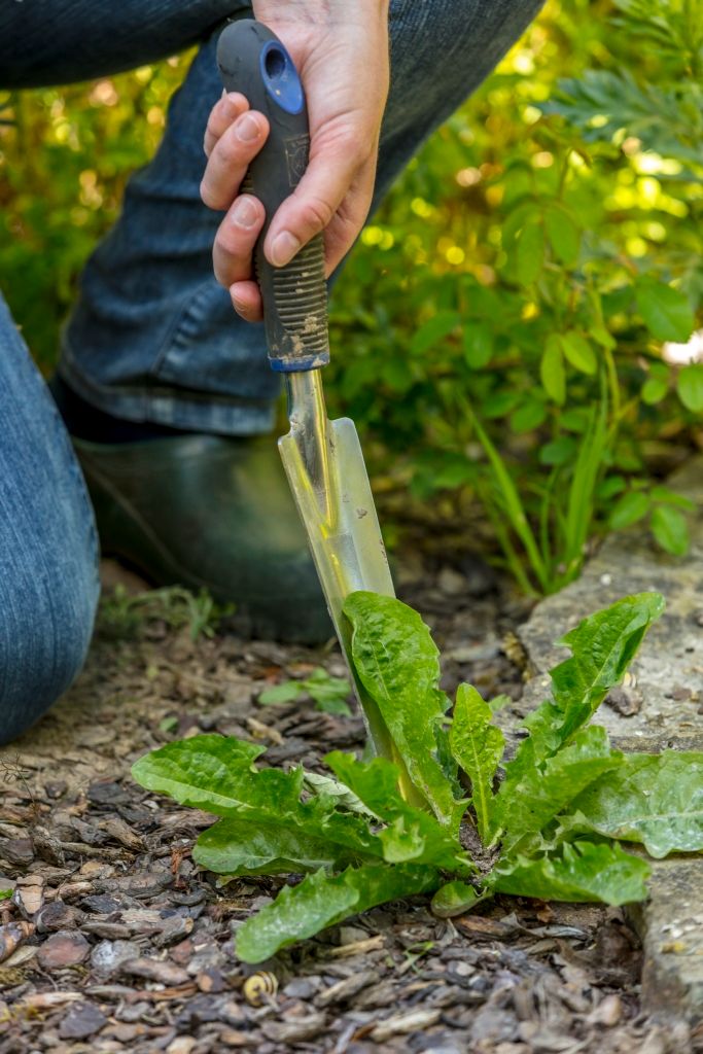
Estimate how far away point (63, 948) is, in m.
1.165
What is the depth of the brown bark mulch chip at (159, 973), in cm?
114.4
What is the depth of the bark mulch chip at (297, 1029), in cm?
110.7
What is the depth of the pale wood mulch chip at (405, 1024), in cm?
111.0
